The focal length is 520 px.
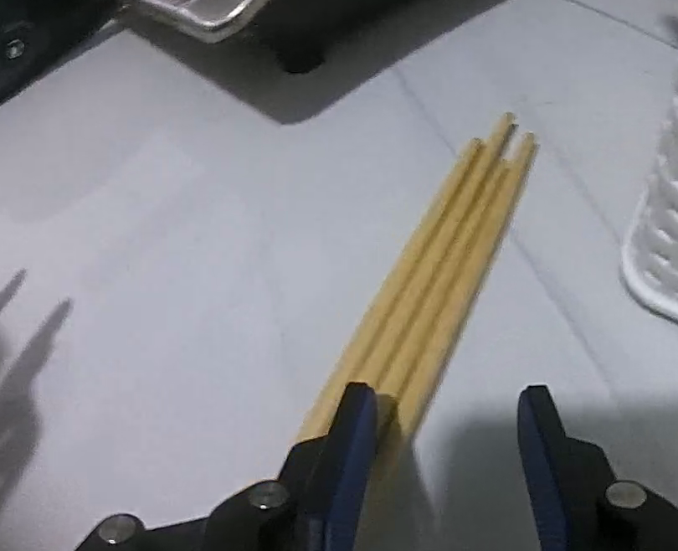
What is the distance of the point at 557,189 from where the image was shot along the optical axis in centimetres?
16.8

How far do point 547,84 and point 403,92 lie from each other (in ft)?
0.215

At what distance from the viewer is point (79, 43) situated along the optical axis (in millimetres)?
405

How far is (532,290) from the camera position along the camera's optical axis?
14.8cm

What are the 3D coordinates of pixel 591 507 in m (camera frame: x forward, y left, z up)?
(0.074, -0.041, -0.041)

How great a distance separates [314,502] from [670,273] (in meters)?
0.107

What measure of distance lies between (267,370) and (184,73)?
0.707 ft

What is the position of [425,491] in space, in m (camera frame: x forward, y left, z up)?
(0.123, -0.021, -0.056)

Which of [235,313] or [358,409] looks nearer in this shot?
[358,409]

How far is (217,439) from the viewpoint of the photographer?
14.7cm

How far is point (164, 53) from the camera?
32.0 cm

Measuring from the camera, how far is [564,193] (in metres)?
0.167

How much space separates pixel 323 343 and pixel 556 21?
0.213m

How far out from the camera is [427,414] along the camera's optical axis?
0.444 feet

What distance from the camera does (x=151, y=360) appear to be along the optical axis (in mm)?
170

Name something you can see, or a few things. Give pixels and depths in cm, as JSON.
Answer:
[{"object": "pale grey countertop", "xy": [202, 239], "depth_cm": 19.8}]

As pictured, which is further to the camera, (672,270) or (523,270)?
(523,270)

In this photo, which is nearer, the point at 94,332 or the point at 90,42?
the point at 94,332
